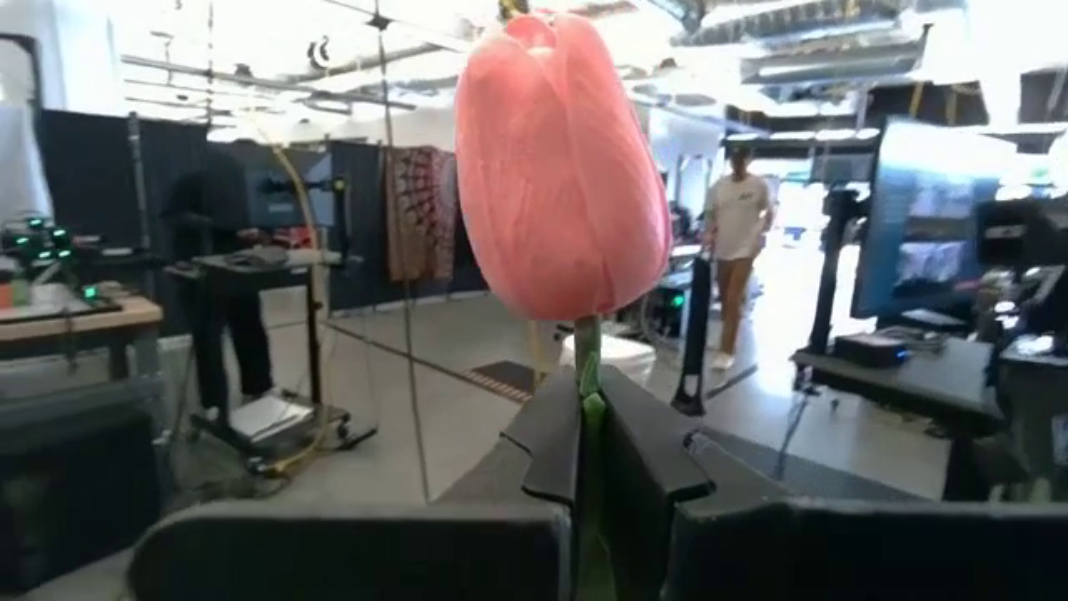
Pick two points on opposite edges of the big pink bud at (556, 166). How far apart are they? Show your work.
True size: about 2.9 cm
Edges: (462, 193), (645, 142)
Size in the image = sqrt((645 - 462)^2 + (193 - 142)^2) = 190 px
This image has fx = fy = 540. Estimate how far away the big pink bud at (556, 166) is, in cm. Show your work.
Depth = focal length * true size / size in the image = 540 * 2.9 / 190 = 8.2 cm
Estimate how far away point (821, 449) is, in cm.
293.2
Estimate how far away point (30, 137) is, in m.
3.259
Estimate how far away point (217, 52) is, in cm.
436.8
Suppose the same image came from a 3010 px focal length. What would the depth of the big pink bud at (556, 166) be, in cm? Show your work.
Depth = focal length * true size / size in the image = 3010 * 2.9 / 190 = 45.9 cm
